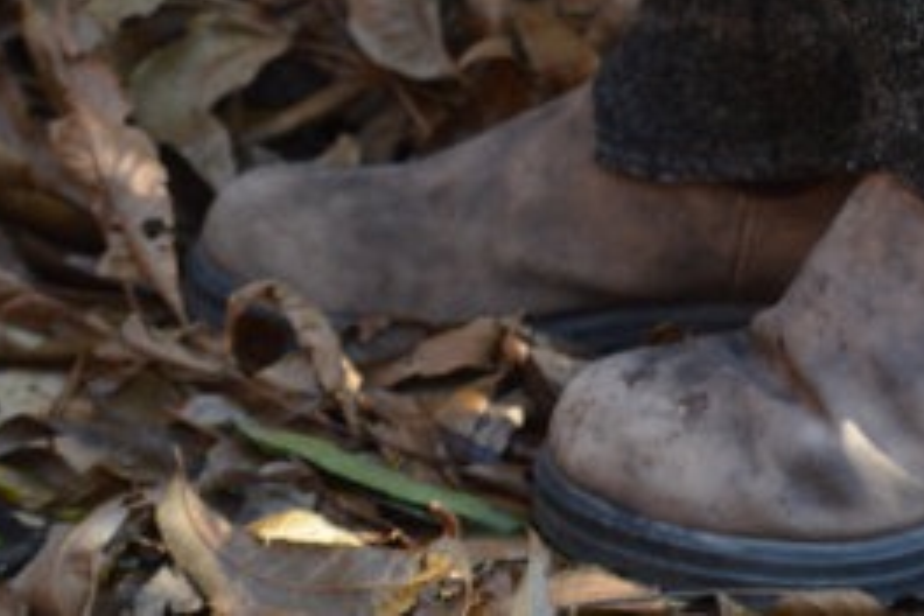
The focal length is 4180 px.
[request] How far away does the rubber outsole seen at 554,323 sit from the point where this was shot? Answer in a sentence.
[reply] The rubber outsole seen at 554,323 has a depth from the camera of 122 centimetres.
[request] How far away does the brown dead leaf seen at 106,155 sit from the point where this was shot? Answer in a sentence.
[reply] The brown dead leaf seen at 106,155 lies at roughly 126 centimetres from the camera.
